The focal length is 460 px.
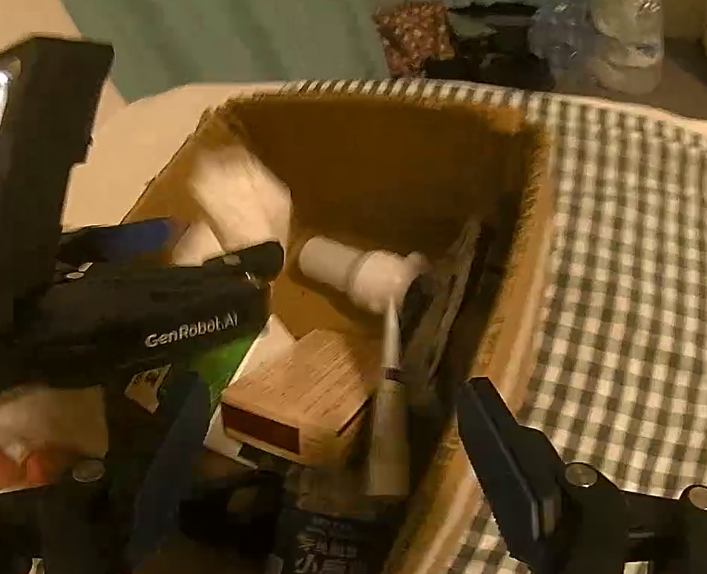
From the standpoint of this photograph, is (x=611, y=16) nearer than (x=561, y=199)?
No

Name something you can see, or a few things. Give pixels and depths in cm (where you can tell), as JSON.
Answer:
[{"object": "toothbrush-like tube", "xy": [386, 416], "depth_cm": 20.6}, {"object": "cloth", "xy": [668, 224], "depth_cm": 27.3}, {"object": "open cardboard box", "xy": [512, 239]}, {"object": "white bottle", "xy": [363, 268], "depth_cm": 27.3}, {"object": "dark packet", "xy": [326, 551]}]

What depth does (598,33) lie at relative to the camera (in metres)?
1.110

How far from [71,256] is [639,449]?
30.5cm

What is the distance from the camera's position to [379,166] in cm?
25.6

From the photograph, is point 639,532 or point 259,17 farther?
point 259,17

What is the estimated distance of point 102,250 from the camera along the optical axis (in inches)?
6.69

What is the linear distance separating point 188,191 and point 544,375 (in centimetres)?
24.1

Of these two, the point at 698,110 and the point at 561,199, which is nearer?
the point at 561,199

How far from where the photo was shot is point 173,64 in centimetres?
75.4

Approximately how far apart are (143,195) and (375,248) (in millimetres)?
160

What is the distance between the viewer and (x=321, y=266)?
299 mm

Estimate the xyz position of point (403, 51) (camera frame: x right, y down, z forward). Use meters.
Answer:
(0.176, -0.795, 1.405)

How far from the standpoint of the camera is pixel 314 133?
0.258 meters

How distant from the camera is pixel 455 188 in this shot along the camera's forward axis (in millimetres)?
239

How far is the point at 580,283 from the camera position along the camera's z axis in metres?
0.280

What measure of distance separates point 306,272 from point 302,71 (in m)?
0.898

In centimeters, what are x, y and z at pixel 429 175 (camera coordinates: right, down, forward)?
(4.2, -6.1, 24.3)
